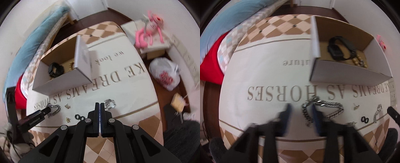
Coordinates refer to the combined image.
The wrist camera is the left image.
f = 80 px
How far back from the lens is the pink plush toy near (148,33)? 18.1 inches.
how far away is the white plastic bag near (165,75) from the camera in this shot Roughly 14.4 inches from the viewpoint.
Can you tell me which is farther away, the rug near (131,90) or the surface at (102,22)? The surface at (102,22) lies farther out.
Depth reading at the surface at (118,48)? Estimated at 7.9 inches.
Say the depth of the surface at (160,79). Around 16.2 inches.
